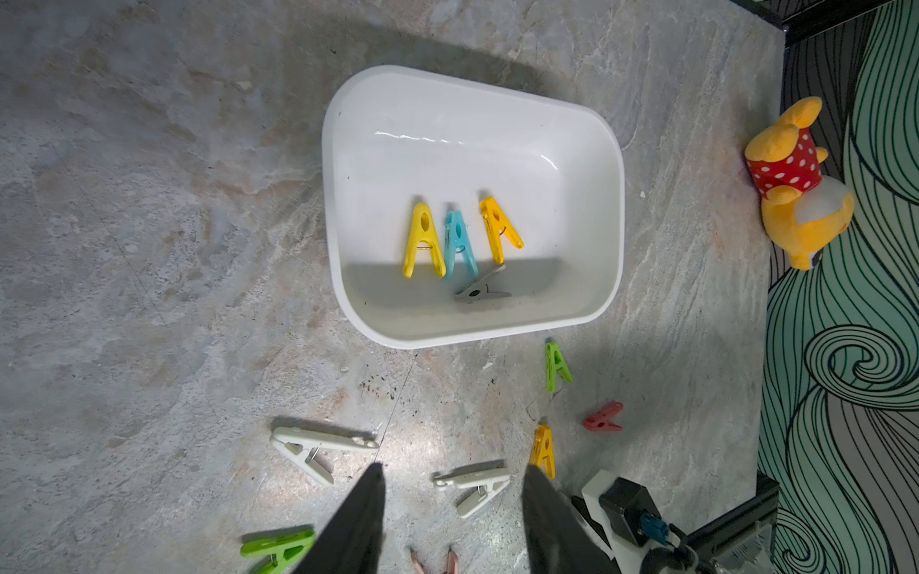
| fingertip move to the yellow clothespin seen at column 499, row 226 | Right by 42 mm, up by 6 mm, forward by 227 mm |
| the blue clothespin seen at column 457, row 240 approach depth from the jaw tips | 208 mm |
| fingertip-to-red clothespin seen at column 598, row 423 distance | 336 mm |
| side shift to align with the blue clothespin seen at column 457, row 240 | Right by 4 mm |
